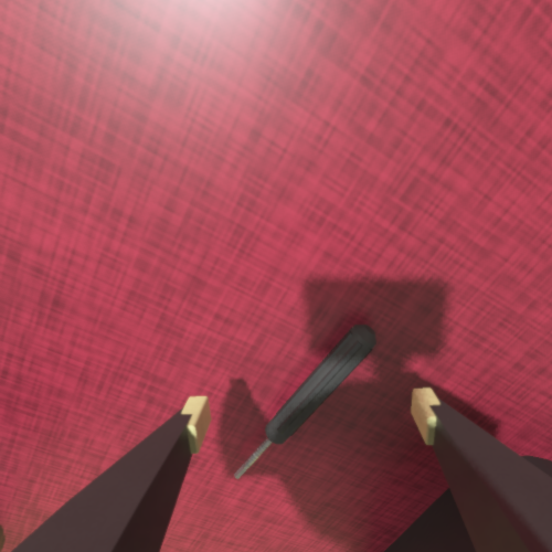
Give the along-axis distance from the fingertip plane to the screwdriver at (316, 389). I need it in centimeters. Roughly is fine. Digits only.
2
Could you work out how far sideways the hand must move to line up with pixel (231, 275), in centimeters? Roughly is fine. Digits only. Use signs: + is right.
-3
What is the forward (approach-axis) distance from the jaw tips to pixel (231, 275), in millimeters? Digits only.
28
